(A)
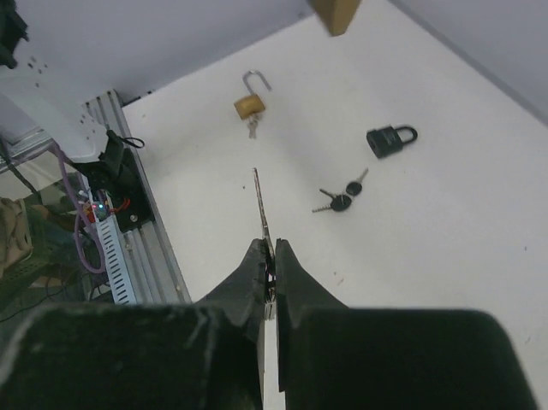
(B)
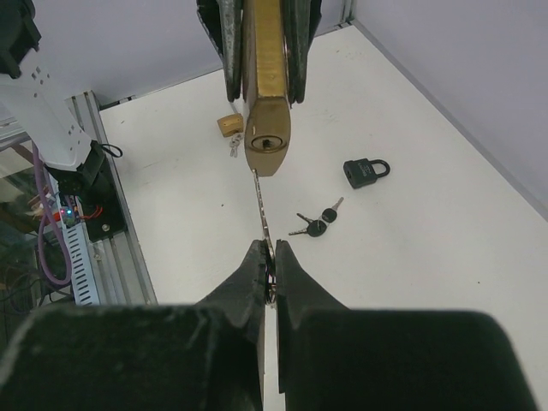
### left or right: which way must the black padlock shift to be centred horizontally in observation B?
left

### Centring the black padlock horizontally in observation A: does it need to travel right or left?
left

